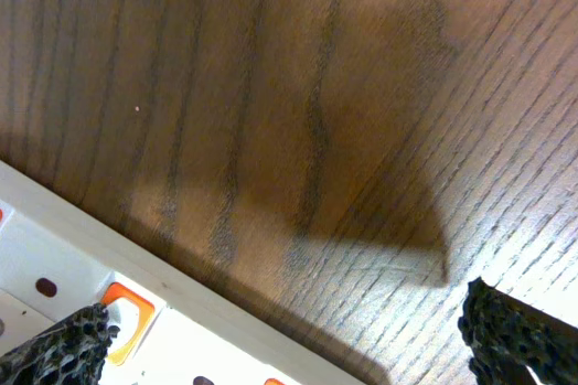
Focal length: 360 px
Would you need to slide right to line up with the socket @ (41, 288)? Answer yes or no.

no

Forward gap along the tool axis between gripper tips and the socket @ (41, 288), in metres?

Around 0.012m forward.

